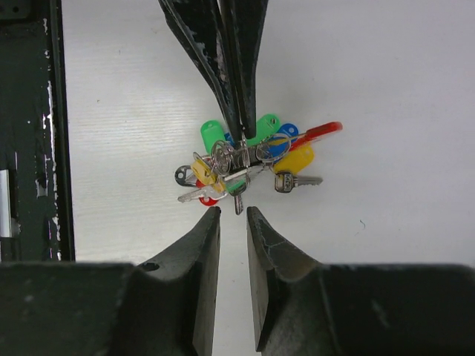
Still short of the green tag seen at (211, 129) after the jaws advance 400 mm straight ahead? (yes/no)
No.
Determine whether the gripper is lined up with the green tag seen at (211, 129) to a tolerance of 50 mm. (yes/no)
No.
